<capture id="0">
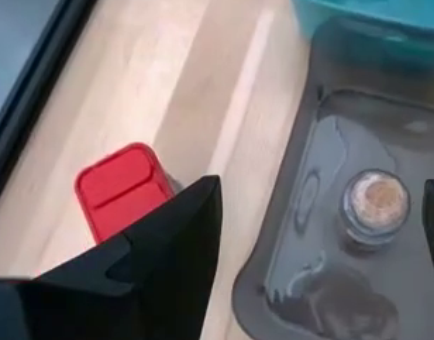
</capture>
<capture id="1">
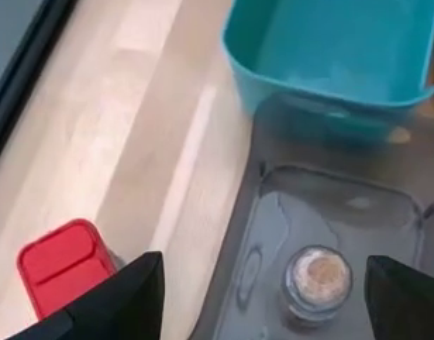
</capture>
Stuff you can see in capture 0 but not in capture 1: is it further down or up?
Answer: down
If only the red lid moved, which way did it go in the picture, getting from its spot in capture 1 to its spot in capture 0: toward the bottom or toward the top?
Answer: toward the top
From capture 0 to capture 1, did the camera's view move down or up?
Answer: up
